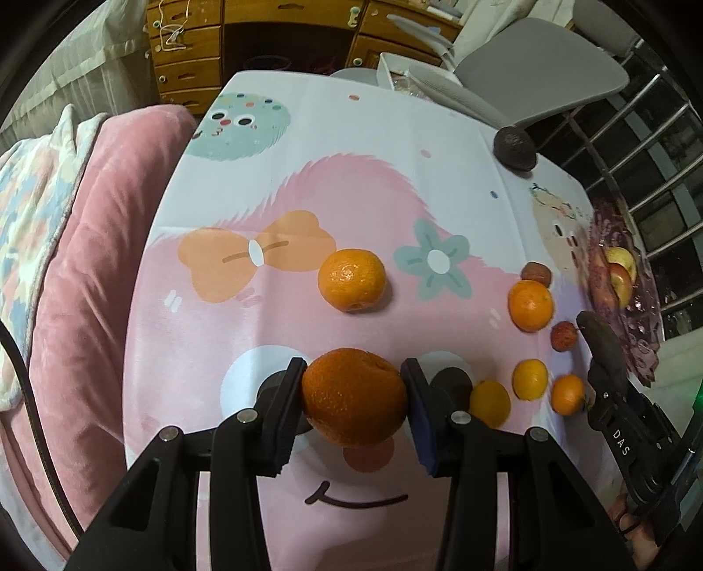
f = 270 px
For point (274, 85) versus the large orange at pixel (355, 398), closer to the camera is the large orange at pixel (355, 398).
Of point (436, 222) and point (512, 104), the more distant from the viewpoint is point (512, 104).
Comparing how far point (411, 107) and point (565, 341) are from the camera, the farther is point (411, 107).
Point (385, 291) lies at roughly 7.5 inches from the camera.
From the viewpoint of this photo, point (273, 136) is 8.3 inches away.
